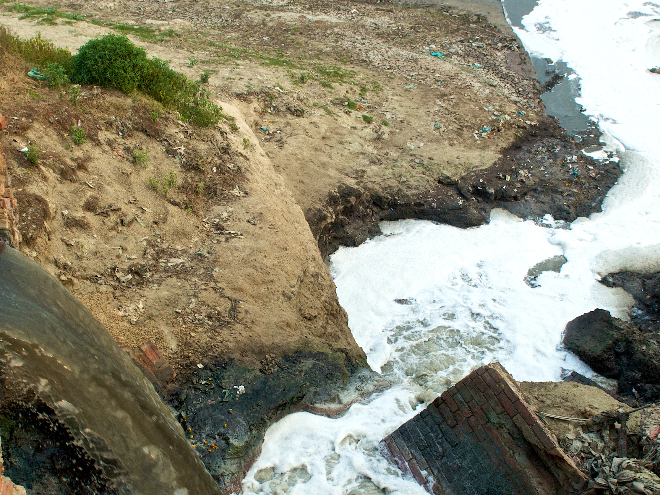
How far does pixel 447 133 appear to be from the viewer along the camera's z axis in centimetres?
1259

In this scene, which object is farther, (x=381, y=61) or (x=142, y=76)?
(x=381, y=61)

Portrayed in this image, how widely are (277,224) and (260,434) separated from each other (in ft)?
9.89

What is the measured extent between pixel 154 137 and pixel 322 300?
10.3 feet

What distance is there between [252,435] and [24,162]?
3.87 meters

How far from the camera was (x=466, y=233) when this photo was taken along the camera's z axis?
421 inches

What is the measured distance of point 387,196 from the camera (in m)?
10.7

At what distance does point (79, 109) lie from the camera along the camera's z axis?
27.3 ft

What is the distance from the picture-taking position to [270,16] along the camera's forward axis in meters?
17.3

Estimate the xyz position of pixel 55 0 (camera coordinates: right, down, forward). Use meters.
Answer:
(-6.62, -5.95, 16.01)

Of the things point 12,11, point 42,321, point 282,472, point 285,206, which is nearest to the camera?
point 42,321

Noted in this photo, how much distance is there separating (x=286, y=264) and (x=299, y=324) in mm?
850

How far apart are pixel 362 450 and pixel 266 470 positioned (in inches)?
38.5

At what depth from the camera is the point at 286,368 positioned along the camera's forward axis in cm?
673

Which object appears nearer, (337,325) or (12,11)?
(337,325)

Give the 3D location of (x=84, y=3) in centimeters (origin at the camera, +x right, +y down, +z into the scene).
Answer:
(-596, -592, 1609)

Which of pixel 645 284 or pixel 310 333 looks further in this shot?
pixel 645 284

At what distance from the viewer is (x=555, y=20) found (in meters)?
19.7

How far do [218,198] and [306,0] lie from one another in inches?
498

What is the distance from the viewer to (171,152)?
338 inches

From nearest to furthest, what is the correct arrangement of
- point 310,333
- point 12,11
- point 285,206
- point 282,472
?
point 282,472
point 310,333
point 285,206
point 12,11

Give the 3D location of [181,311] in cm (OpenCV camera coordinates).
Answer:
(-158, 69, 679)

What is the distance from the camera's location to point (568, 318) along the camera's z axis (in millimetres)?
9081
